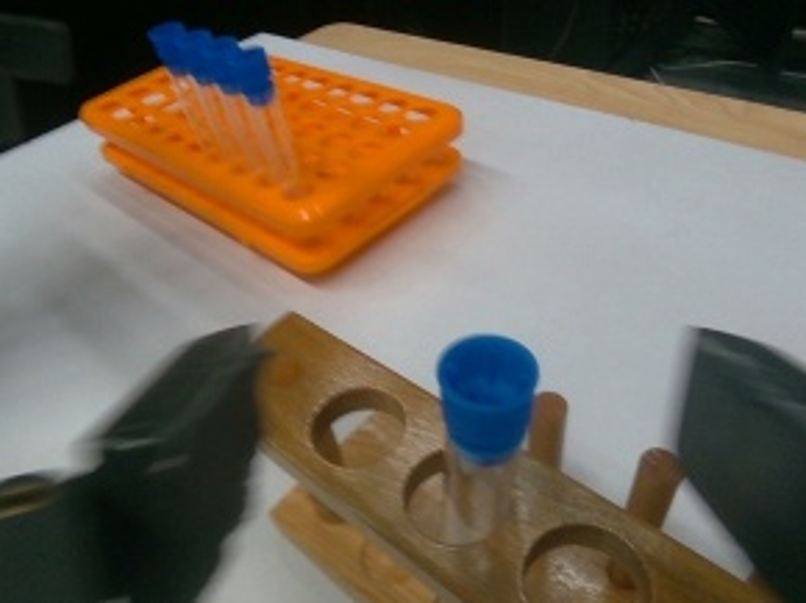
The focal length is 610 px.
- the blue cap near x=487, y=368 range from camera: 100 mm
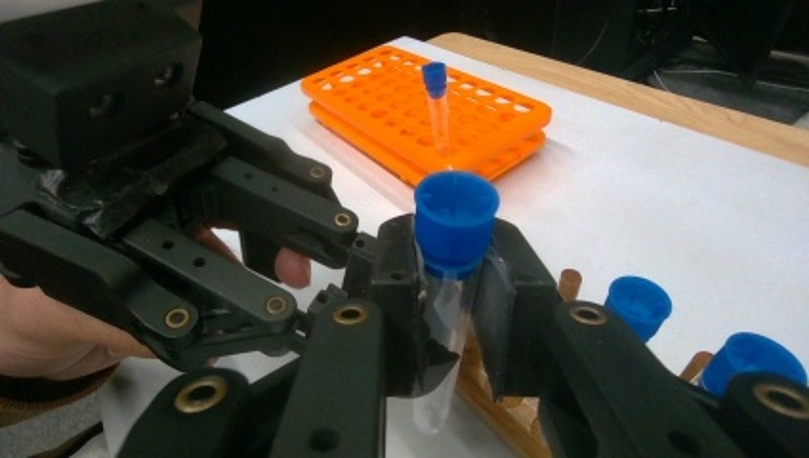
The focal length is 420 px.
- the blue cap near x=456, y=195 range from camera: 70 mm
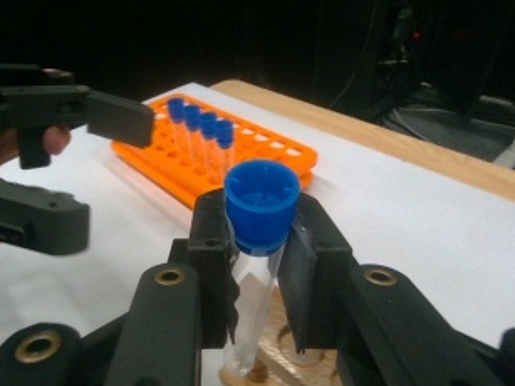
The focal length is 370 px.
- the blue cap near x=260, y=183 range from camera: 71 mm
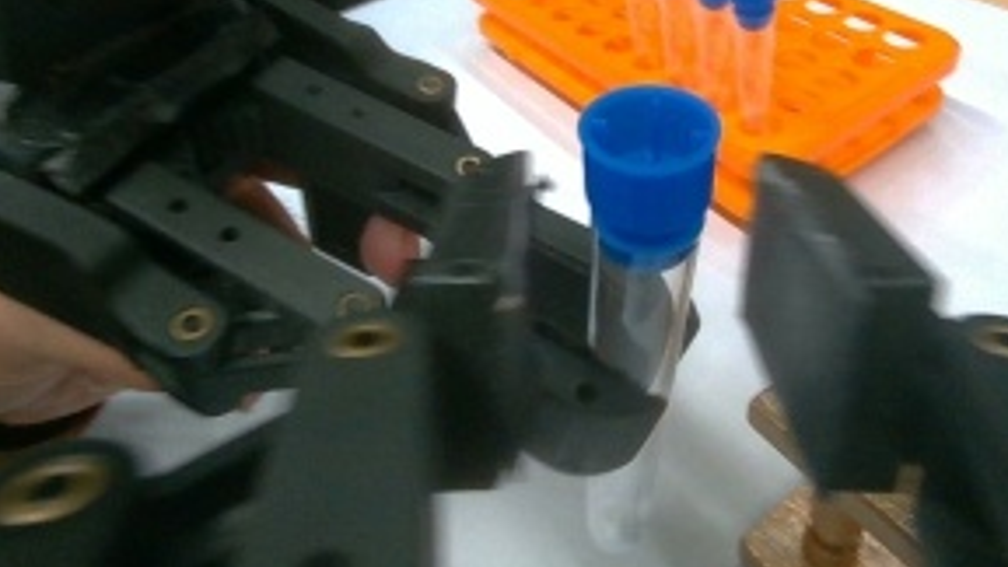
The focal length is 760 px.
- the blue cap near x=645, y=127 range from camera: 93 mm
